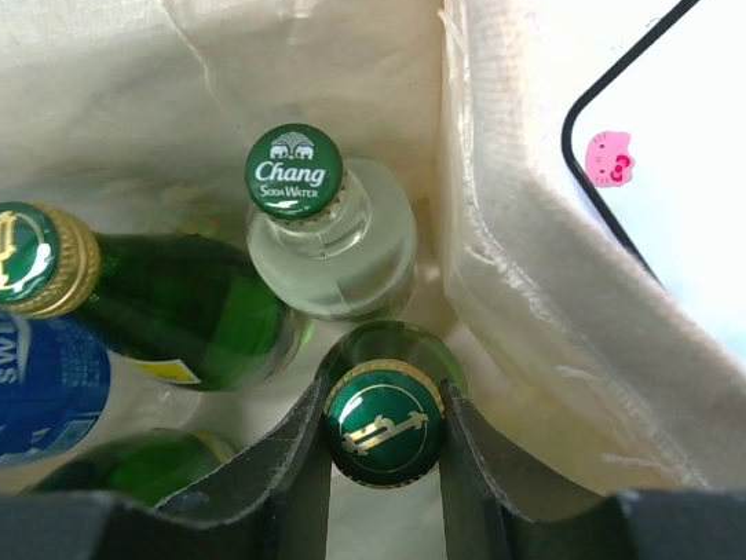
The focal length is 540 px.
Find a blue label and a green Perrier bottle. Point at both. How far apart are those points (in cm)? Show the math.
Blue label: pixel (30, 376), depth ≈ 17.0 cm
Green Perrier bottle: pixel (180, 303), depth ≈ 18.8 cm
Difference in the image plane ≈ 4.8 cm
Depth difference = 18.8 − 17.0 = 1.8 cm
Straight-line distance = √(difference in the image plane² + depth difference²) = √(4.8² + 1.8²) = 5.1 cm
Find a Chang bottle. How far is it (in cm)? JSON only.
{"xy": [333, 234], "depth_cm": 16.5}
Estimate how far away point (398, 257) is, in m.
0.19
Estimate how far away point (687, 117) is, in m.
0.24
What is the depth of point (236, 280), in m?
0.21
